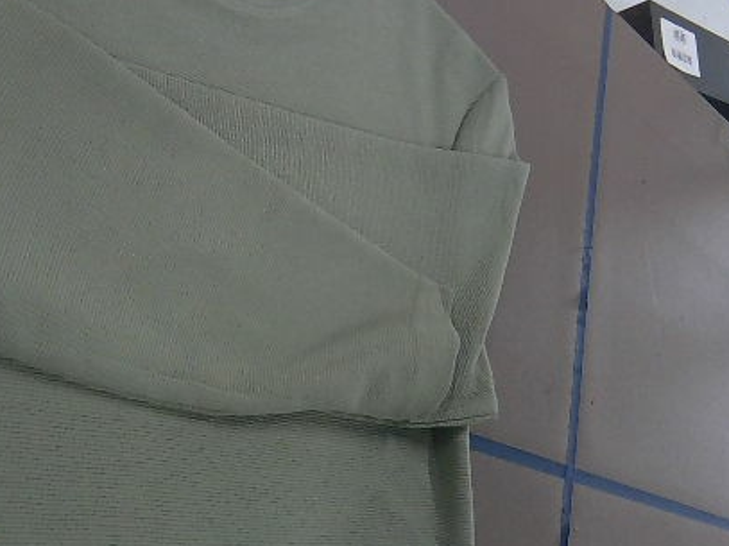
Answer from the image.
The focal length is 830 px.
From where the picture was taken, the spot at pixel <171, 328> is about 15.2 in away.
Comparing how far the spot at pixel <219, 188> and the spot at pixel <40, 59> are from the camera, the farther is the spot at pixel <219, 188>.
Of the spot at pixel <561, 487> and the spot at pixel <310, 441>, the one sitting further away is the spot at pixel <561, 487>.
